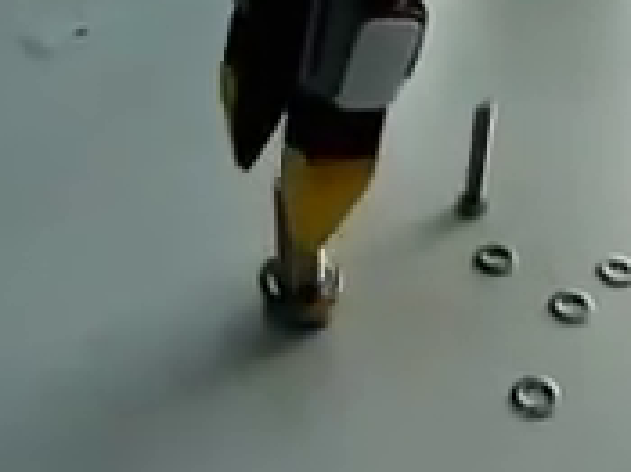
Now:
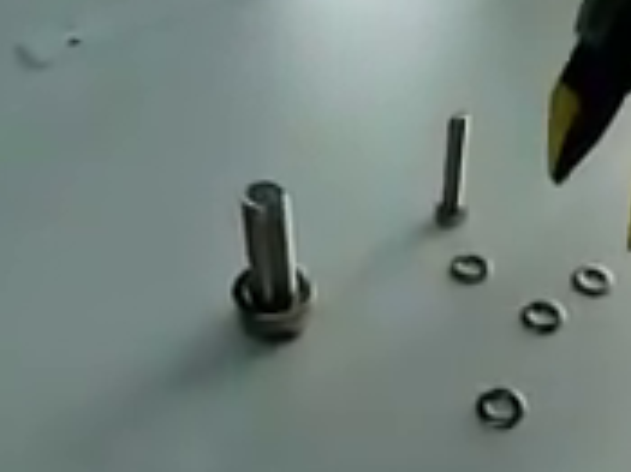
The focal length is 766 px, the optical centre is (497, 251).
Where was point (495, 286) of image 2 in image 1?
[521, 277]
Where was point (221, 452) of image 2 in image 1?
[247, 445]
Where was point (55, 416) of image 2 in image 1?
[70, 409]
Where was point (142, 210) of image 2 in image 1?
[154, 200]
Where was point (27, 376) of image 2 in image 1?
[38, 369]
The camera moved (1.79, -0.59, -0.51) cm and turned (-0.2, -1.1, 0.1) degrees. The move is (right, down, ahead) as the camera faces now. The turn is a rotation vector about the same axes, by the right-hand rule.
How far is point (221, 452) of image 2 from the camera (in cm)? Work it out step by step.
Same point in image 1: (247, 445)
Lens distortion: too large to triangulate
Estimated depth ≈ 26.5 cm
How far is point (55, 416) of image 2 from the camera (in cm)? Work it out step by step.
Same point in image 1: (70, 409)
Lens distortion: too large to triangulate
Estimated depth ≈ 26.3 cm
